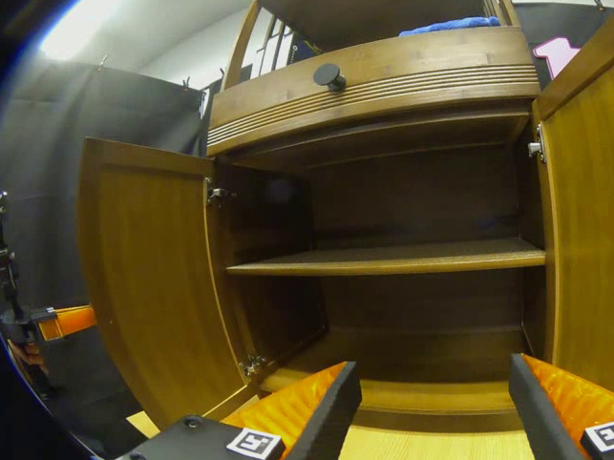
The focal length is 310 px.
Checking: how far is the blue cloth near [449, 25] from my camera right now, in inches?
approximately 6.5 inches
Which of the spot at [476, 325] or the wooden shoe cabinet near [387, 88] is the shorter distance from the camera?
the wooden shoe cabinet near [387, 88]
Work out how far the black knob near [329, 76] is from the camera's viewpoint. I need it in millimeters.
approximately 176 millimeters
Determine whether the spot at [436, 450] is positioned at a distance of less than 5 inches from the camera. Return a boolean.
false
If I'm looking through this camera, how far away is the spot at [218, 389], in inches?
approximately 8.7 inches
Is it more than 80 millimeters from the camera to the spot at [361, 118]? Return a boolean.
true
